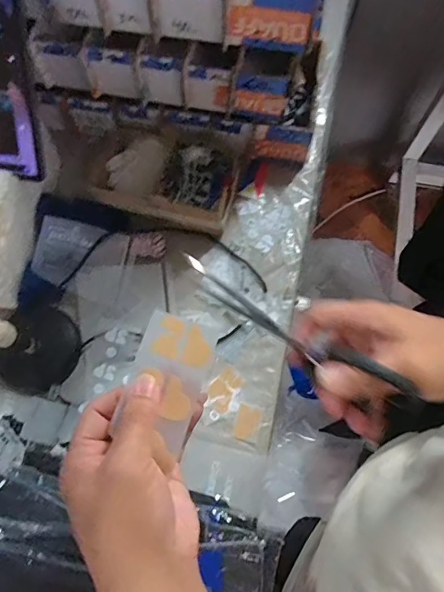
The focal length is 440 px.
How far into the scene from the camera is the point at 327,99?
661 mm

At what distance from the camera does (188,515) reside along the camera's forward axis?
0.271 meters

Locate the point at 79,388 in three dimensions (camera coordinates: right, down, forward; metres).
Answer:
(-0.175, 0.115, 0.539)

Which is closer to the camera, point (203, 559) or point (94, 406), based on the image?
point (94, 406)

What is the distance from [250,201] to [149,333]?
0.232 metres

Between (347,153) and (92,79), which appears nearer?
(92,79)

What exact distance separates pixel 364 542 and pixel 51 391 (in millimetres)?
378

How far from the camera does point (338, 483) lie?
862 millimetres

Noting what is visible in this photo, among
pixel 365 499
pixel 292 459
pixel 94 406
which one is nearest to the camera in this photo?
pixel 94 406

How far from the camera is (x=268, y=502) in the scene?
2.620ft

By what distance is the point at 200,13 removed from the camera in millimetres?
462

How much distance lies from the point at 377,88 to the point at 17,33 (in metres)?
1.145

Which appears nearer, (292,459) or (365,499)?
(365,499)

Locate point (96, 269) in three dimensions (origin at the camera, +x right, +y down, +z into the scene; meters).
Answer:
(-0.165, -0.034, 0.573)

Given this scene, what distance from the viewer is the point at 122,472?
0.234 m

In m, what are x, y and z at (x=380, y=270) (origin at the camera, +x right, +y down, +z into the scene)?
(0.278, -0.044, 0.767)

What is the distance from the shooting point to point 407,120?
1.358 meters

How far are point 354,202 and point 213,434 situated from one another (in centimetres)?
116.3

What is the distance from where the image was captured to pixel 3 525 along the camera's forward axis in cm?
35.6

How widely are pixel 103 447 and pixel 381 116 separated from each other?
4.719ft

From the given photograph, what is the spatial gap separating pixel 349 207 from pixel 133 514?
1406mm

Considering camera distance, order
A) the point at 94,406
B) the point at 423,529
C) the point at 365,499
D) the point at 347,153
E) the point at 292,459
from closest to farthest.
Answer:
the point at 94,406, the point at 423,529, the point at 365,499, the point at 292,459, the point at 347,153

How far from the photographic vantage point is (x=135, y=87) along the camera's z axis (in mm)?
548
